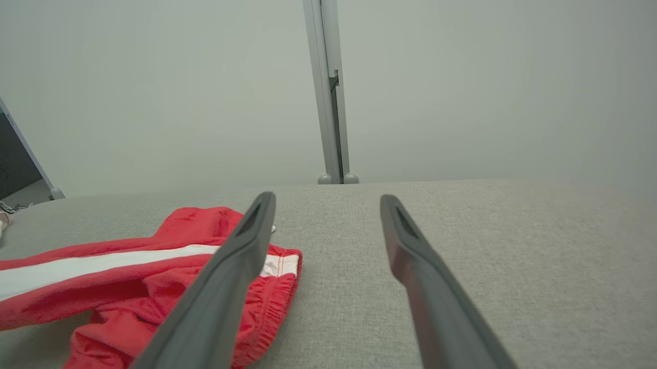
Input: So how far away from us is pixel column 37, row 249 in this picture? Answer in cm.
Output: 33.0 cm
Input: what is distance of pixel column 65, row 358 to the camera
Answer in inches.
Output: 7.5 in
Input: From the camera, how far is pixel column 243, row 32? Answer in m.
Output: 0.571 m
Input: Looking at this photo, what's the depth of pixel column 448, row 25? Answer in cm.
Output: 50.5 cm
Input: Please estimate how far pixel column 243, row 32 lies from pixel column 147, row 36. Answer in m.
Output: 0.236 m
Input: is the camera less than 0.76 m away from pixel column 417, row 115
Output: yes
